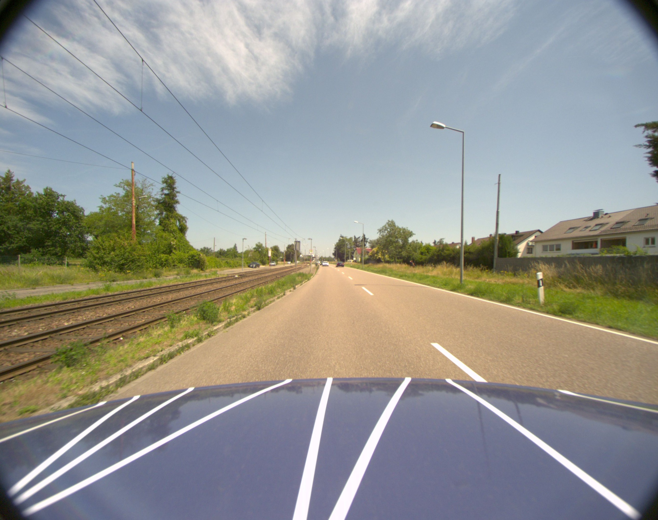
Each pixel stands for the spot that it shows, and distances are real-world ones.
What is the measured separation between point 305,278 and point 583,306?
47.8 feet

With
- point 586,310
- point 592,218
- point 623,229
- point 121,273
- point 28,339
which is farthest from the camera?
point 592,218

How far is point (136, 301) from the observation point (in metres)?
9.60

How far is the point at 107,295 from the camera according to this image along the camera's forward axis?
1090 cm

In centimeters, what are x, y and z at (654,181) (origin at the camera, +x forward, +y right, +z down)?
(1075, 1509, -378)

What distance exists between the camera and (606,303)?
7.65 m

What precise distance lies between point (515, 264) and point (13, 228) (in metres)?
74.0

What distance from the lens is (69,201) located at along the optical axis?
142 feet

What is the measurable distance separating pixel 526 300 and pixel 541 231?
219ft

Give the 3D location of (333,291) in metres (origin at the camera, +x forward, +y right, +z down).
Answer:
(12.21, 0.15, 1.55)

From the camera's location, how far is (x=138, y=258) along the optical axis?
2156 cm

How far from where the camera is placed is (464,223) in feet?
39.0

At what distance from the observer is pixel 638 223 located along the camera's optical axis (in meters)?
34.6

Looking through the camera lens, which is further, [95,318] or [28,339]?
[95,318]

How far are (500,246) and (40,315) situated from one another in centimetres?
3135

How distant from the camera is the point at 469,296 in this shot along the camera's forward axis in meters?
9.92

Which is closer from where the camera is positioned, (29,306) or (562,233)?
(29,306)

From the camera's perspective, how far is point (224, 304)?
8.53 metres

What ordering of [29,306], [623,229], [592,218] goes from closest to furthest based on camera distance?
[29,306] < [623,229] < [592,218]

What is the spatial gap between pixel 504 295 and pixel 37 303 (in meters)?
17.6

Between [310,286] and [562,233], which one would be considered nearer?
[310,286]

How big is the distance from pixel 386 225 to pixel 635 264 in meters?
38.1

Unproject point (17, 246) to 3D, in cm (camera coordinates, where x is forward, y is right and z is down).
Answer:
(3935, -5320, -274)
